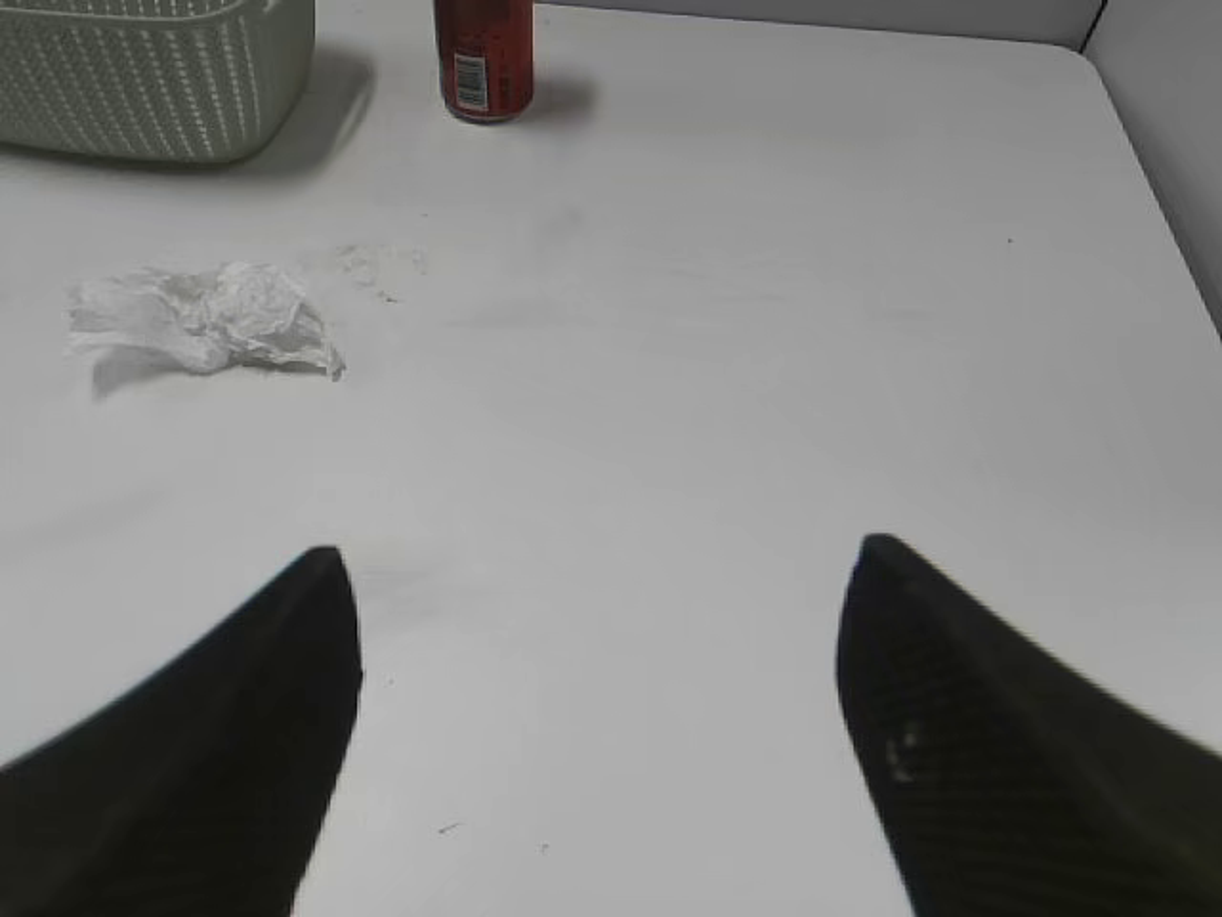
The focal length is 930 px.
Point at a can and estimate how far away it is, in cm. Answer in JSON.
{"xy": [485, 37], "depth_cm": 49.7}
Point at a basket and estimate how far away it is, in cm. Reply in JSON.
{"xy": [159, 81], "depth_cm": 45.2}
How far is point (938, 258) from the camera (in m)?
0.48
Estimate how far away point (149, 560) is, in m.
0.35
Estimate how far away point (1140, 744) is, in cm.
7.5
